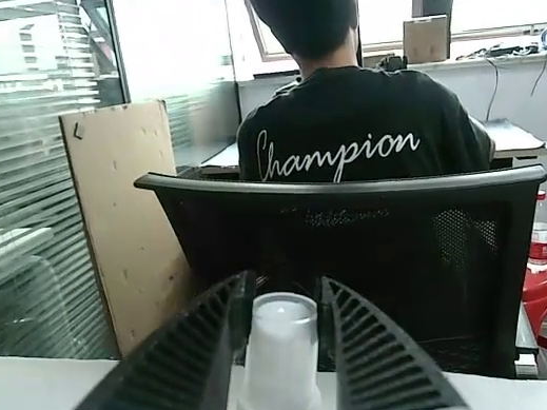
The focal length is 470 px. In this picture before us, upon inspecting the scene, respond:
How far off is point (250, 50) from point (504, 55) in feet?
3.638

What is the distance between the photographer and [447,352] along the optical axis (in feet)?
2.083

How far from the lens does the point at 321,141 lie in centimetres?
74.8

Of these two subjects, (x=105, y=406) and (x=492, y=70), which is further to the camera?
(x=492, y=70)

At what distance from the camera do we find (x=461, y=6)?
2.061m

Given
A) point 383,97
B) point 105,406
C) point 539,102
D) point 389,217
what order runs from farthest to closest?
point 539,102, point 383,97, point 389,217, point 105,406

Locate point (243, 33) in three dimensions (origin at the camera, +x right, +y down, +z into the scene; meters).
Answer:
(-0.132, -0.780, 2.188)

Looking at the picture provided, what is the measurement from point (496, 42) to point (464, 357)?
184.5cm

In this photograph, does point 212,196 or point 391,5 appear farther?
point 391,5

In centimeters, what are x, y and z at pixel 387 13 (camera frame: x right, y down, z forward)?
(52.9, -89.1, 219.8)

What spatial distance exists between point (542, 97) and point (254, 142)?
1587mm

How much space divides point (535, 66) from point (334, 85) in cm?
151.6

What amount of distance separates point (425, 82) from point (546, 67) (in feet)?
4.798

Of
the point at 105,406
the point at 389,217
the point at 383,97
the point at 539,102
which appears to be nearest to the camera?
the point at 105,406

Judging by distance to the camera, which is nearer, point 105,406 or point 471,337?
point 105,406

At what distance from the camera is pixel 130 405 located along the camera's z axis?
0.084m

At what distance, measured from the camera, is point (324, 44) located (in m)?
0.791

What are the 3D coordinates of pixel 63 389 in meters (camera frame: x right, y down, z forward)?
(-0.233, 0.206, 0.545)

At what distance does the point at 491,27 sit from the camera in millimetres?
2047

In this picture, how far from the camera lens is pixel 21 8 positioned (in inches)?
38.70

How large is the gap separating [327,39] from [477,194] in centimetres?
40.7

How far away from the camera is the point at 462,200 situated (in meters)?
0.510

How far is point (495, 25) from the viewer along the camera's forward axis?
2.041m
